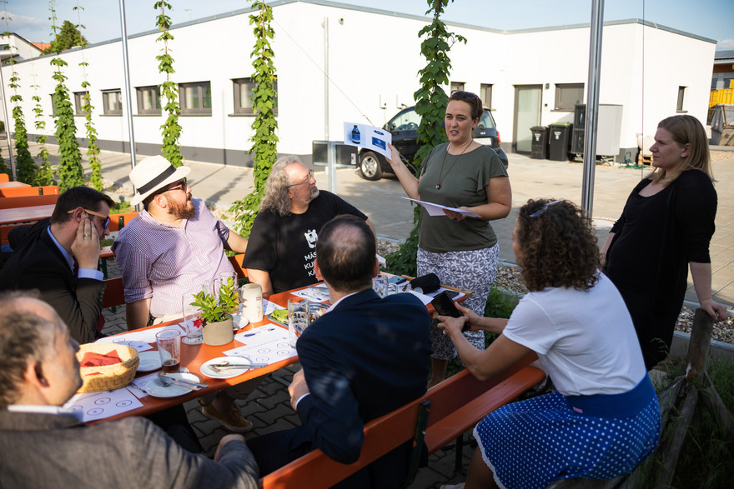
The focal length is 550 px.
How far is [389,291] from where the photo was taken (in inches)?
134

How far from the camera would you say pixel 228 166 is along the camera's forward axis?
17750mm

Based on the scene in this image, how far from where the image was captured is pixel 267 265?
3.62 metres

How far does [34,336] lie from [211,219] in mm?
2471

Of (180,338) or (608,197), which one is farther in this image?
(608,197)

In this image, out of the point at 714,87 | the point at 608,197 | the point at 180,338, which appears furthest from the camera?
the point at 714,87

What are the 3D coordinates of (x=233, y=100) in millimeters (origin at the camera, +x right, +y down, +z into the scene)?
(-4119, -4440, 17078)

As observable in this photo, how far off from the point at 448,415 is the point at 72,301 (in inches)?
74.1

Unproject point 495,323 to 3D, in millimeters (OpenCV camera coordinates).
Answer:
(629, 387, 2709)

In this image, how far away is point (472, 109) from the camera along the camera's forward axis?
3.47 metres

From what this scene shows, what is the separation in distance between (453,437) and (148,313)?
1974 mm

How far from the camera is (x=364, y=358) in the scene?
5.90ft

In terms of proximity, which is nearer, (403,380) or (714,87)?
(403,380)

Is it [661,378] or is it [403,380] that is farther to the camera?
[661,378]

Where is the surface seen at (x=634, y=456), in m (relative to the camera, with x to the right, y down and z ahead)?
(0.99, 0.79, 2.06)

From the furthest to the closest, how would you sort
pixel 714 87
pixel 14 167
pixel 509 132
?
pixel 714 87, pixel 509 132, pixel 14 167

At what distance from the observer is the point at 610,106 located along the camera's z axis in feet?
53.7

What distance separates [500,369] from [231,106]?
16363mm

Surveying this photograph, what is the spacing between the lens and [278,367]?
2502 mm

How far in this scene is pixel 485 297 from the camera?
3.67 metres

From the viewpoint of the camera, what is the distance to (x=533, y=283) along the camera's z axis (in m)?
2.09

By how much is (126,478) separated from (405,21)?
17.3 metres

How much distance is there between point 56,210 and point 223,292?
1.02 metres
